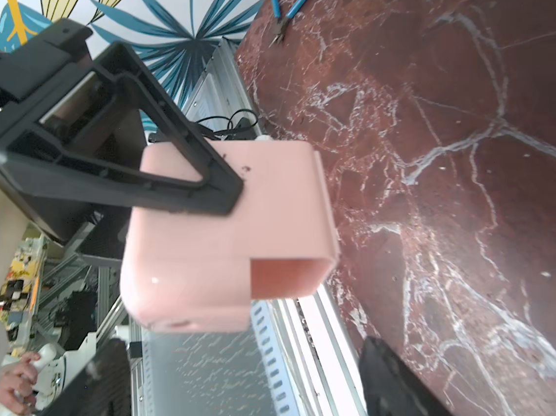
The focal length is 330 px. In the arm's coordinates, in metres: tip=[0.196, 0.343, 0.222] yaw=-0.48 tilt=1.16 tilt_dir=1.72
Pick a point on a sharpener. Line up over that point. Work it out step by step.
Sharpener: pixel (226, 243)
Going straight down, the gripper lands at: (508, 329)
Gap right in the image ≈ -0.013 m
Gap up in the image ≈ 0.032 m
Image right, in the arm's axes = (cos(yaw), sin(yaw)) = (cos(-0.48), sin(-0.48)) = (0.887, -0.462)
Image up, in the arm's axes = (-sin(yaw), cos(yaw)) = (0.462, 0.887)
Move = gap right · image right + gap up · image up = -0.013 · (0.887, -0.462) + 0.032 · (0.462, 0.887) = (0.003, 0.034) m
Target = tip + move = (0.196, 0.343) + (0.003, 0.034) = (0.199, 0.377) m
Length of the move = √(0.003² + 0.034²) = 0.034 m
Lined up before the move (within 0.02 m)? 0.034 ≥ 0.02, so no
